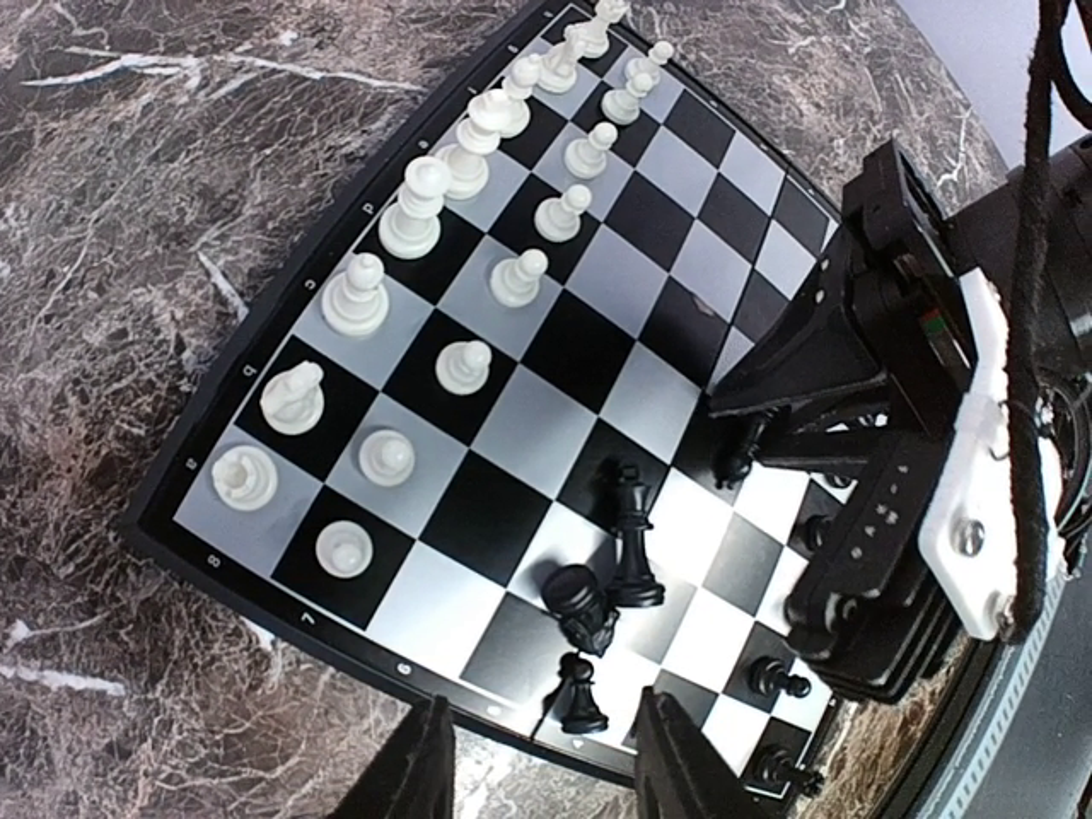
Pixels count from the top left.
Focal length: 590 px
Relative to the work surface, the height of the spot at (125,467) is 0 cm.
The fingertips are 10 cm off the work surface.
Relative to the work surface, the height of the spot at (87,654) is 0 cm.
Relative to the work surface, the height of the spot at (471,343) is 2 cm.
